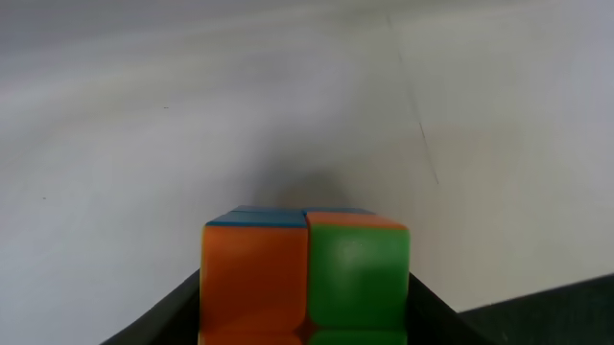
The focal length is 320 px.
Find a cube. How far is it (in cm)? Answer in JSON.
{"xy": [359, 245], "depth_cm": 8.5}
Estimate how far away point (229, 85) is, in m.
0.166
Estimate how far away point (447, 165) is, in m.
0.160
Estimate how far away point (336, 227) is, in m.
0.085
